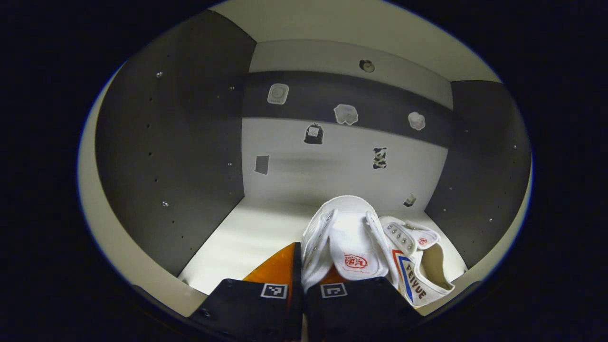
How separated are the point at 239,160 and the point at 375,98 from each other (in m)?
0.33

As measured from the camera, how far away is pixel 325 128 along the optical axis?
286mm

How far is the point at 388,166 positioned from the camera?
0.31 meters

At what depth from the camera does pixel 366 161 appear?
31.0cm

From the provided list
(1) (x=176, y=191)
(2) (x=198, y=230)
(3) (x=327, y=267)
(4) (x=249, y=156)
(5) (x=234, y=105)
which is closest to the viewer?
(3) (x=327, y=267)

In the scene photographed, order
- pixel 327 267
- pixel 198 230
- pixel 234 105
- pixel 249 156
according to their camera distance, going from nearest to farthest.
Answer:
1. pixel 327 267
2. pixel 198 230
3. pixel 234 105
4. pixel 249 156

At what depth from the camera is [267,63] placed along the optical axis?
230mm

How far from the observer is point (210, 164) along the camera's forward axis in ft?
0.71

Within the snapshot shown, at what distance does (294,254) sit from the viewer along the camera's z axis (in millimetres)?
116

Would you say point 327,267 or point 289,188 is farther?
point 289,188

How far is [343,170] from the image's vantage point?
324 millimetres

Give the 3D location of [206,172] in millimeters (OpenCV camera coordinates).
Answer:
(-154, -3, 209)

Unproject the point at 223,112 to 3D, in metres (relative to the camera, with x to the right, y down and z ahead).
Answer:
(-0.140, -0.122, 0.219)

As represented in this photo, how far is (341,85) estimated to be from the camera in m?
0.24

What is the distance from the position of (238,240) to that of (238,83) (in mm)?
337

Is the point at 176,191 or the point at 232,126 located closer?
the point at 176,191

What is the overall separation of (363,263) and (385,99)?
1.040 feet

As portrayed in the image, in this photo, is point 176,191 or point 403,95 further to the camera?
point 403,95

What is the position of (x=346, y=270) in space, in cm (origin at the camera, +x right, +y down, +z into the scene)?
(3.2, 7.9, 8.5)

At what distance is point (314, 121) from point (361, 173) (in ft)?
0.54

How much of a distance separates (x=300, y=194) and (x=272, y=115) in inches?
8.52

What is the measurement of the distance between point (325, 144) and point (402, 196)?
0.845 ft

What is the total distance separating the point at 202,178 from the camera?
19.8 centimetres
